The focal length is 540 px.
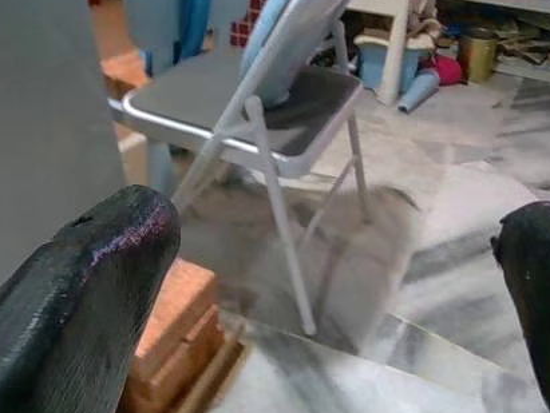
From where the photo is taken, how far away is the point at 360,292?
3.852 ft

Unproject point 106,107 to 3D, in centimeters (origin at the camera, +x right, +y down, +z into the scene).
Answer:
(-22.7, -13.3, 72.9)

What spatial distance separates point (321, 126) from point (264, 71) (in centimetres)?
20.2

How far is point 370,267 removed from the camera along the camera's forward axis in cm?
123.1

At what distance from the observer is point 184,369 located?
0.917 m

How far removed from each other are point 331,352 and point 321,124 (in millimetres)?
435

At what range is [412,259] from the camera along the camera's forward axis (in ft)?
4.126

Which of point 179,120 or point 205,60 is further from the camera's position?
point 205,60

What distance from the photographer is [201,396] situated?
36.75 inches

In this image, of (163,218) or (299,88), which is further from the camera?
(299,88)

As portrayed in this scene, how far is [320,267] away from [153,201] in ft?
3.741

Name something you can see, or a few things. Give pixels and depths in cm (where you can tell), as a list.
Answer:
- small blue chair (150, 3): 103.9 cm
- white folding chair (291, 86)

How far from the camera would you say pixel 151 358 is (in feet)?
2.715

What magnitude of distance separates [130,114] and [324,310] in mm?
548

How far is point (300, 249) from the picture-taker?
126.8 cm

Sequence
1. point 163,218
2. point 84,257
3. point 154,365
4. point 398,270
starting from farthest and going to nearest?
point 398,270 > point 154,365 > point 163,218 > point 84,257

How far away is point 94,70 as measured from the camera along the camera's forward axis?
685mm

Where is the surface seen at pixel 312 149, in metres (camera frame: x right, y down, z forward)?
(0.063, -0.098, 0.914)
